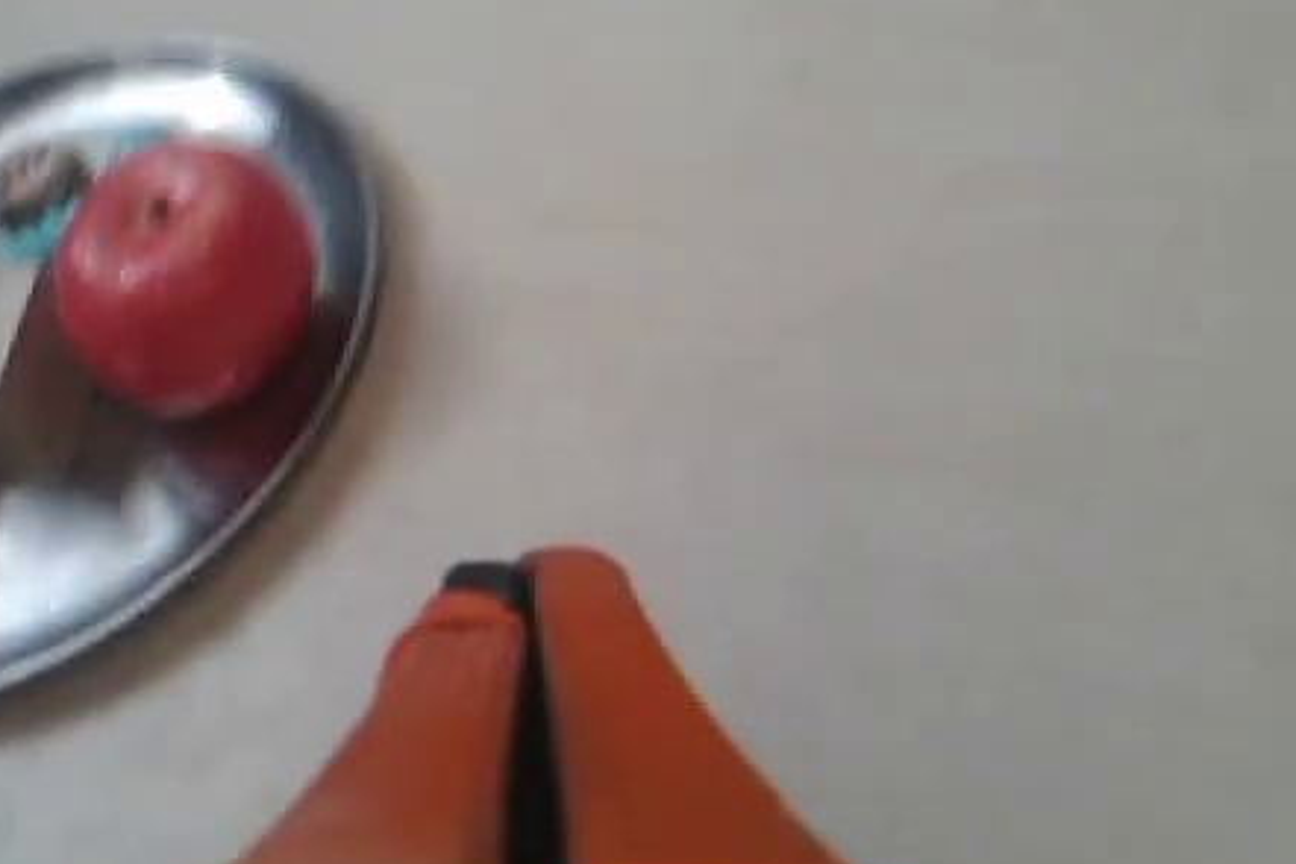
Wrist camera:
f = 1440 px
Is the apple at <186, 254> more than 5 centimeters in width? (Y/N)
Y
